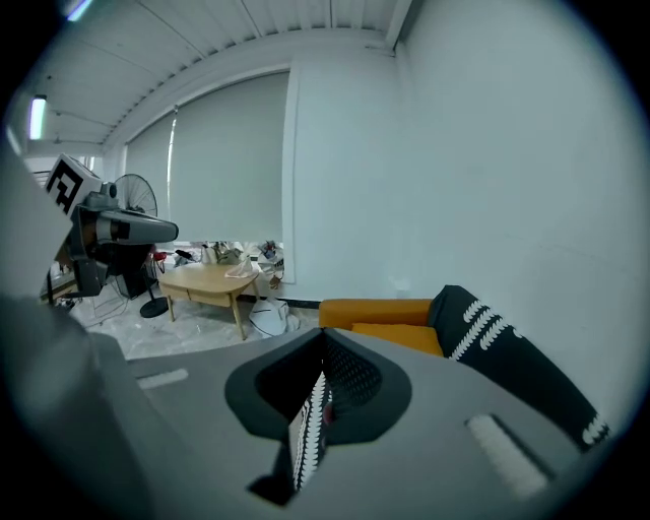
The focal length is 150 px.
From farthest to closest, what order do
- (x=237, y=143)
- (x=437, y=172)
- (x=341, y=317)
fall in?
(x=237, y=143) → (x=437, y=172) → (x=341, y=317)

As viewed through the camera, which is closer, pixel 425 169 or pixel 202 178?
pixel 425 169

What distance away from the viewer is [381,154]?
102.7 centimetres

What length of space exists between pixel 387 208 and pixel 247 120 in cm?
150.4

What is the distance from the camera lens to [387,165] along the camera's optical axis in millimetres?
1041

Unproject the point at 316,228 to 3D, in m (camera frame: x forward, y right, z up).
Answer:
(1.226, -0.067, 0.221)

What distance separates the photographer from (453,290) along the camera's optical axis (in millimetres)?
579

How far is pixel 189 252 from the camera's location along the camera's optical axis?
1.535 meters

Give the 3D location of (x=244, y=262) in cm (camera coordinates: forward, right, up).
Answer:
(109.1, -61.1, -5.5)

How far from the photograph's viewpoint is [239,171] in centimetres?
120.2

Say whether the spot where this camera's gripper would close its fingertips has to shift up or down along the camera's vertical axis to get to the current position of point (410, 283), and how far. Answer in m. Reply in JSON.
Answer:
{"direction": "down", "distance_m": 0.161}

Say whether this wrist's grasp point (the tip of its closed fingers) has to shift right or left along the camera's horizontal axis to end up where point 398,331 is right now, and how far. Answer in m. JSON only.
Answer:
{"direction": "right", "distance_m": 0.303}

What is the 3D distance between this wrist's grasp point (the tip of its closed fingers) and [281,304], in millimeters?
1282

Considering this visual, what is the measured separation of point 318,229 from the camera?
48.28 inches

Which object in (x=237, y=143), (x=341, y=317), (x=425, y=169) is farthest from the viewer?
(x=237, y=143)

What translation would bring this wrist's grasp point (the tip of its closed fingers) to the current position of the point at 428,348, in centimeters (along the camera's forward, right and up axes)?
(34.1, 38.4, -28.8)

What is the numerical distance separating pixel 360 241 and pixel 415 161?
31.03 inches

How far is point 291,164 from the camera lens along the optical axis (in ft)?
3.670

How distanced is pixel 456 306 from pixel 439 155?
36.15 inches

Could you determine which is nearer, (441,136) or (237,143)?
(441,136)

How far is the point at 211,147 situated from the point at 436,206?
2054 millimetres

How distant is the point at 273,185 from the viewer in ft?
4.000

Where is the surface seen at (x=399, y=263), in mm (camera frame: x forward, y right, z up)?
(1216, 630, -69)

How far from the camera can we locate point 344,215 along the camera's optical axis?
1.175 metres

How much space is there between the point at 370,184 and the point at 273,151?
2.817 feet

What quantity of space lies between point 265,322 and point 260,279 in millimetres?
429

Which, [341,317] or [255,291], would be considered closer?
[341,317]
